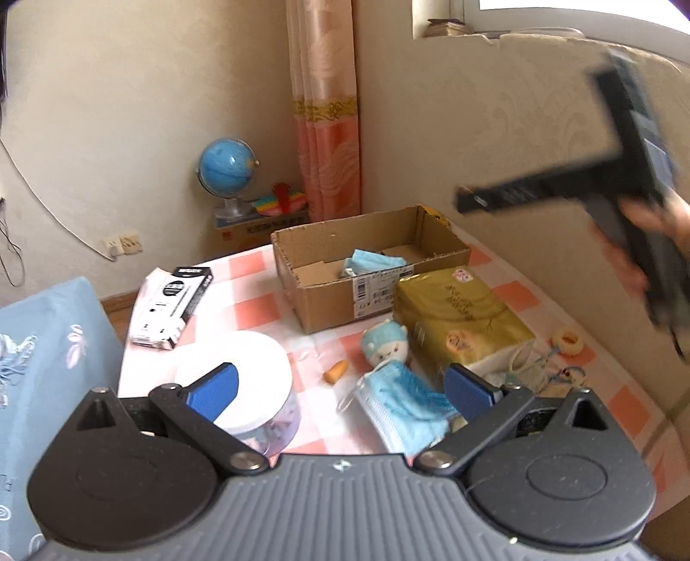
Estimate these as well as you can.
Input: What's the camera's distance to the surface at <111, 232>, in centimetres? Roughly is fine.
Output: about 107 centimetres
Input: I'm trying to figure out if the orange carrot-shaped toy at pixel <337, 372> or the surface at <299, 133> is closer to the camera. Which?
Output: the orange carrot-shaped toy at pixel <337, 372>
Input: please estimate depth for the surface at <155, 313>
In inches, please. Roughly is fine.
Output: about 15 inches
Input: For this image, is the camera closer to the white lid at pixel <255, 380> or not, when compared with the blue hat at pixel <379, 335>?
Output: yes
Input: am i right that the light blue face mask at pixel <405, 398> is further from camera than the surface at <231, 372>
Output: yes
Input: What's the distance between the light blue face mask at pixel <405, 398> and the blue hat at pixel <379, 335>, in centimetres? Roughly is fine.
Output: about 7 centimetres
